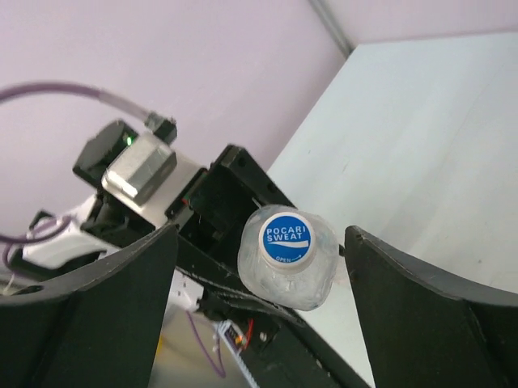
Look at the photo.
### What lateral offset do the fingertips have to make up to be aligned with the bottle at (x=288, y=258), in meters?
0.014 m right

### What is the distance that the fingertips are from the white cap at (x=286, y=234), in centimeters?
1.7 cm

